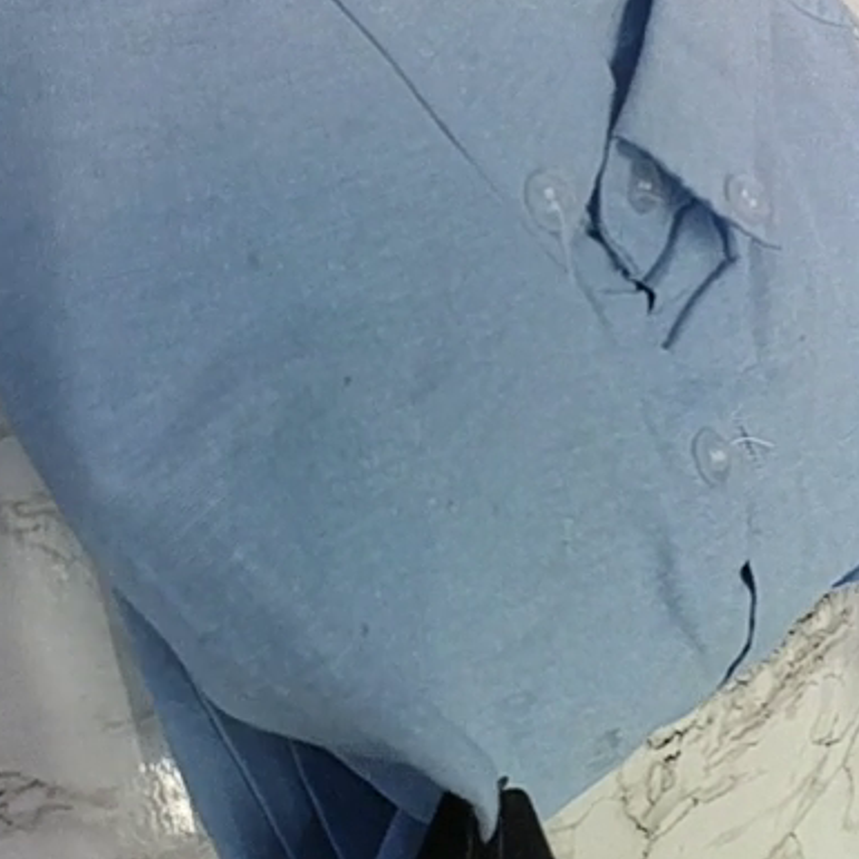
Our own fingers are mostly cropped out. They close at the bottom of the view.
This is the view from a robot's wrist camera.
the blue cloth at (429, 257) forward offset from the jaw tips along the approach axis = 5.8 cm
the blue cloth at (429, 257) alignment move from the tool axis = 0.9 cm to the left, 6.3 cm up
